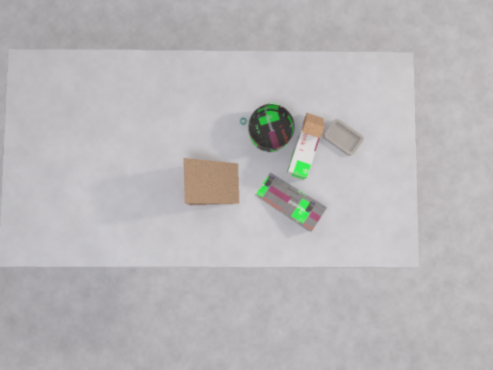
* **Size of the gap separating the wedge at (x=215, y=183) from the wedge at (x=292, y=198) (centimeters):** 3.8
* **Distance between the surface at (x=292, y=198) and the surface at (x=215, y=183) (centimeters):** 19.0
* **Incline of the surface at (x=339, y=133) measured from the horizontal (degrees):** 0
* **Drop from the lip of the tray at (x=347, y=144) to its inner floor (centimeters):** 0.8
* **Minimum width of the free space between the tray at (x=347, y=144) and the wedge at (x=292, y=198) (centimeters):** 14.1
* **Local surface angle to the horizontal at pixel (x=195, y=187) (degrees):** 46
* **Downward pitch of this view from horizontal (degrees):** 85
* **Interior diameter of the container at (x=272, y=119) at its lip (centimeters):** 10.6
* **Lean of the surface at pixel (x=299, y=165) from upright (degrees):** 90
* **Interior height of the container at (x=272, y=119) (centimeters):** 5.8
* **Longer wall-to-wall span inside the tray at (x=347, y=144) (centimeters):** 7.3
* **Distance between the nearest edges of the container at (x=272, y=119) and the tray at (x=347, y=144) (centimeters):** 7.9
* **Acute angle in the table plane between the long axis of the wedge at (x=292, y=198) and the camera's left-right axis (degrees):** 34
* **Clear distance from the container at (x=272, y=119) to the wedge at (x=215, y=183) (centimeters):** 6.0
